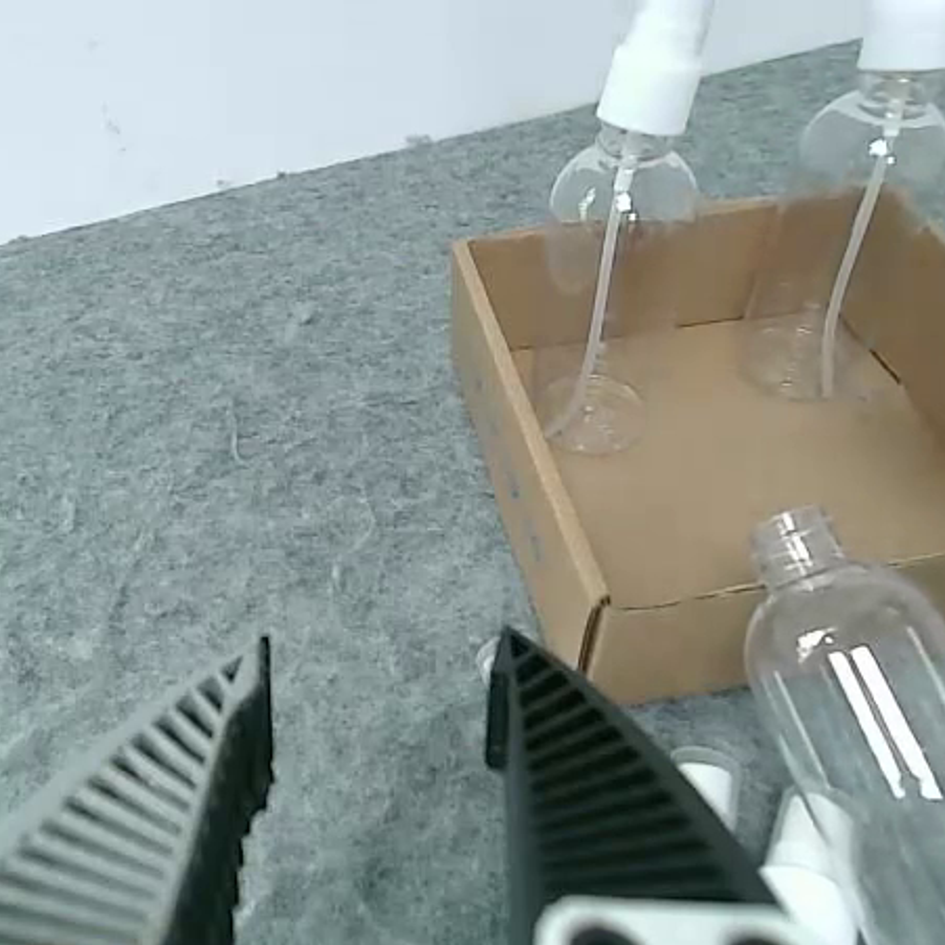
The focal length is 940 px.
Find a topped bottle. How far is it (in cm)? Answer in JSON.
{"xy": [631, 187], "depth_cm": 24.3}
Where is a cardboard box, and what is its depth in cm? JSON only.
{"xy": [929, 470], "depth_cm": 30.5}
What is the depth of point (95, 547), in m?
0.306
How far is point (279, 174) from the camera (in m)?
0.457
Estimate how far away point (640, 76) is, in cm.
22.3
